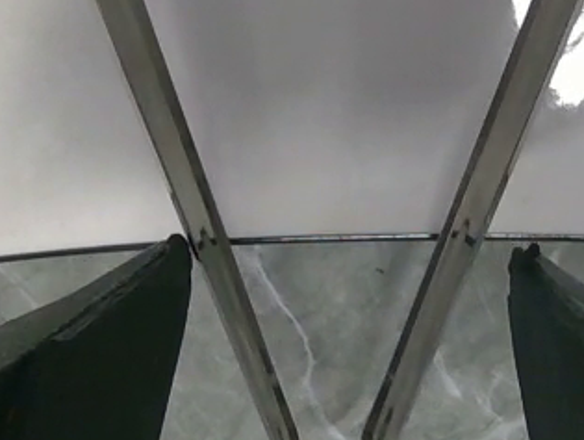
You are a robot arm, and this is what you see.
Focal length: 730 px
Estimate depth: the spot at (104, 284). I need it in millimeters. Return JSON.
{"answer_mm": 123}

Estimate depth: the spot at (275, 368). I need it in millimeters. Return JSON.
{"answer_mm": 236}

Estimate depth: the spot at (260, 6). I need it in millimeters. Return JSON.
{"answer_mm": 148}

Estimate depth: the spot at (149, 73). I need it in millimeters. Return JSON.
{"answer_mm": 154}

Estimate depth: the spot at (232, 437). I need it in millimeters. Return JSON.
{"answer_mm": 259}

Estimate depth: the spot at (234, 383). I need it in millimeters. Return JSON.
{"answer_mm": 241}

